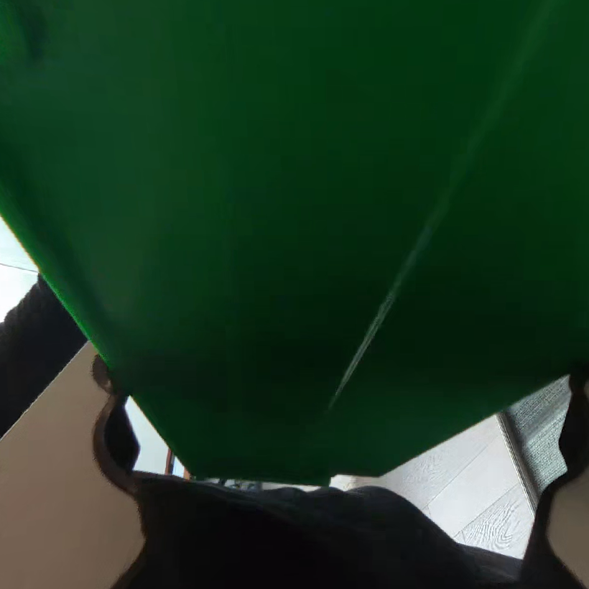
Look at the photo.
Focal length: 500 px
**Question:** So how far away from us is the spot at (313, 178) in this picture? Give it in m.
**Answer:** 0.066 metres

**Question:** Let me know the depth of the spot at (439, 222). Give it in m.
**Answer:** 0.071 metres

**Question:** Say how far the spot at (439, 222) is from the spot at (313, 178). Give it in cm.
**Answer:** 1.9 centimetres

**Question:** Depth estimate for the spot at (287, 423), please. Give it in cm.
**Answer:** 11.9 centimetres

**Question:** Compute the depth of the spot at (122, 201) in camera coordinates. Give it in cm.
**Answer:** 7.0 centimetres

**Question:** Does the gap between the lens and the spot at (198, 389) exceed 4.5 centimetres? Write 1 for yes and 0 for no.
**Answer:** 1

